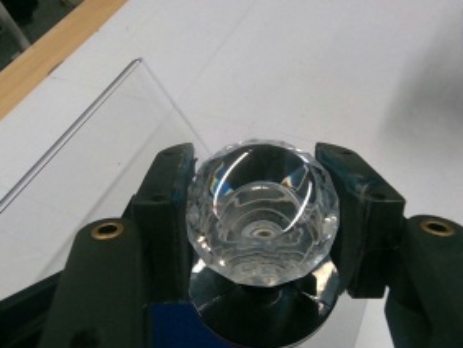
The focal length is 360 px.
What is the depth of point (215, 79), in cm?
31.2
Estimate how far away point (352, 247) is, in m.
0.089
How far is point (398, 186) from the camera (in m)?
0.229
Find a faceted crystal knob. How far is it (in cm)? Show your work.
Pixel: (261, 214)
Endpoints: (262, 141), (262, 286)
Size in the image = 286 - 141 = 145 px
Real size ≈ 4.2 cm
Distance from the camera = focal length × real size / size in the image = 360 × 4.2 / 145 = 10.4 cm
